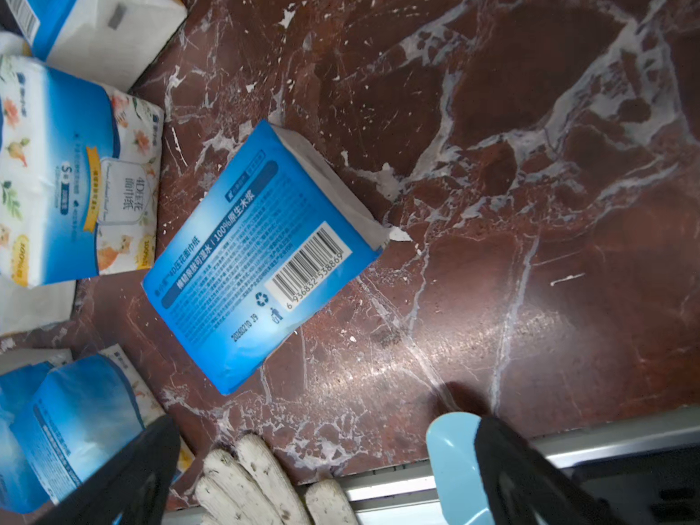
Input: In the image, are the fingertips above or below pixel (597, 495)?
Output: Above
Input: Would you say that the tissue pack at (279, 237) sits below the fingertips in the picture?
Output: No
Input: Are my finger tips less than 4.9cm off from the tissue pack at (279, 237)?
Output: No
